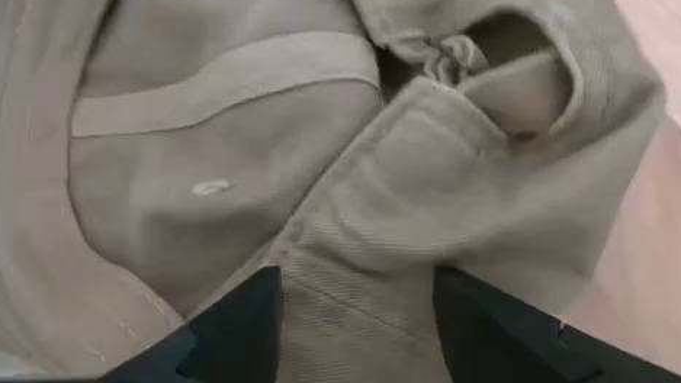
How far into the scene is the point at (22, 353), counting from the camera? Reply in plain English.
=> The point at (22, 353) sits 5 inches from the camera.
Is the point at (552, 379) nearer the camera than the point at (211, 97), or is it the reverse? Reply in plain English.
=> When the point at (552, 379) and the point at (211, 97) are compared by distance to the camera, the closer is the point at (552, 379).
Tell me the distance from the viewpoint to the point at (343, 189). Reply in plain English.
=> The range from the camera to the point at (343, 189) is 4 inches.
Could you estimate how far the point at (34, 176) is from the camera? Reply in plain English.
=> From where the picture was taken, the point at (34, 176) is about 5 inches away.
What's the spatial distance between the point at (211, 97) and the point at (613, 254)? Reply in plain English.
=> The distance separating the point at (211, 97) and the point at (613, 254) is roughly 5 inches.
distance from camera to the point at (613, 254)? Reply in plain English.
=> Measured from the camera, the point at (613, 254) is 5 inches away.
